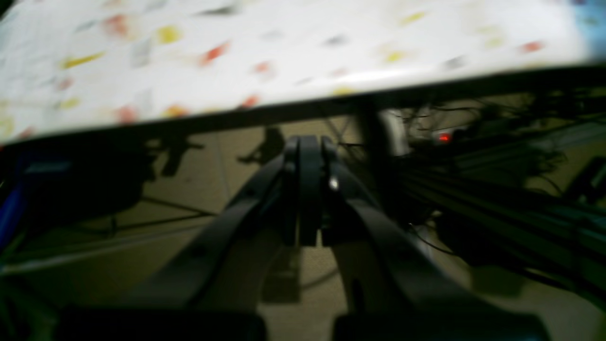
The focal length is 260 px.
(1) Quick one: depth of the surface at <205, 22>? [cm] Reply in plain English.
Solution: Estimated at 15.9 centimeters.
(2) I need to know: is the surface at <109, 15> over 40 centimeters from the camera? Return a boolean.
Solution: False
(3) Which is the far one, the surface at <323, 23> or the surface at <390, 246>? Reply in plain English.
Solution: The farther one is the surface at <323, 23>.
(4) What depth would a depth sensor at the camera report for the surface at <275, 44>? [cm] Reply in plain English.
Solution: Somewhere near 15.6 centimeters.
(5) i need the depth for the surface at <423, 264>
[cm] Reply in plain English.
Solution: About 6.2 centimeters from the camera.
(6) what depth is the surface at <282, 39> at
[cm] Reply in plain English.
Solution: Close to 15.5 centimeters.
